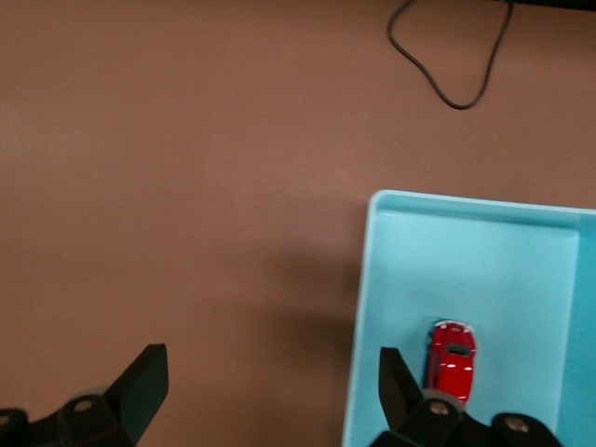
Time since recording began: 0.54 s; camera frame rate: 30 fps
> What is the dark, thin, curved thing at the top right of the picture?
It looks like a black cable hanging in a loop.
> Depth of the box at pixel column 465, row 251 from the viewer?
I'd estimate 15 inches.
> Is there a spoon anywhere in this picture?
No, there is no spoon in view.
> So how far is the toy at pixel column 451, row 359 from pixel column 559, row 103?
That's roughly 12 inches.
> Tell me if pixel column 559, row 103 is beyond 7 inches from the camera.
Yes
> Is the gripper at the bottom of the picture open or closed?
Open
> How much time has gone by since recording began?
0.54 s
